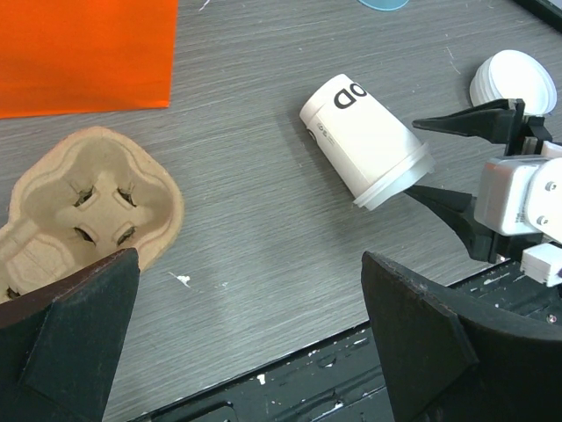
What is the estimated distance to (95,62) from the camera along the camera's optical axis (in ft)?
0.900

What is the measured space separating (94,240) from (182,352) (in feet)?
0.416

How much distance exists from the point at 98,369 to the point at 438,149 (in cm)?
44.7

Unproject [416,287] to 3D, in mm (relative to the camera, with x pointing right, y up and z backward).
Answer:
(37, -21, -106)

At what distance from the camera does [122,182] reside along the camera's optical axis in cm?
29.8

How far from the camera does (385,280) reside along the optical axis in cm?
12.4

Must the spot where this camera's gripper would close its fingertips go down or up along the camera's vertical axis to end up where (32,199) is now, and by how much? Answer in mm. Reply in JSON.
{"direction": "up", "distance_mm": 27}

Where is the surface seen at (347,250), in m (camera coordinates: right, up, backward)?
(0.069, -0.041, -0.404)

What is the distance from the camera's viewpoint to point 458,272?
44.2 cm

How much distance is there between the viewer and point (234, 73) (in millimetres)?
400

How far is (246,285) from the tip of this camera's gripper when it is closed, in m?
0.223

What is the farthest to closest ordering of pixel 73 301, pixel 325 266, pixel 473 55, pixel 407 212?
1. pixel 473 55
2. pixel 407 212
3. pixel 325 266
4. pixel 73 301

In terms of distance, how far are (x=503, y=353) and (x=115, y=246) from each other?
0.938 feet

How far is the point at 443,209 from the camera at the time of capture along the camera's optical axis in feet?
1.111

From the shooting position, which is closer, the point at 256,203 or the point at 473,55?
the point at 256,203

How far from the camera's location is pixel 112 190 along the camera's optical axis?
302 millimetres

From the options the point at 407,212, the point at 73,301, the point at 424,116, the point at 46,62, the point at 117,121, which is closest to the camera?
the point at 73,301

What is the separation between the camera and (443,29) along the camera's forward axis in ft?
1.646

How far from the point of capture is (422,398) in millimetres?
99

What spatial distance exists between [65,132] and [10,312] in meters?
0.306

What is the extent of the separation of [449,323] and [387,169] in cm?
26.7

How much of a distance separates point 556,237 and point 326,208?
208mm

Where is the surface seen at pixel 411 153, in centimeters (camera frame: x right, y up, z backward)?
(11.3, 5.0, -33.8)

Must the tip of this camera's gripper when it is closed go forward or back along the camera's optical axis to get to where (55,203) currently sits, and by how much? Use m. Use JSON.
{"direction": "forward", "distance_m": 0.123}

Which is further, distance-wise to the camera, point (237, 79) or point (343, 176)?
point (237, 79)

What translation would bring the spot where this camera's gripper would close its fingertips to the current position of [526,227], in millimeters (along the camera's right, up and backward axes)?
(158, 9, -85)
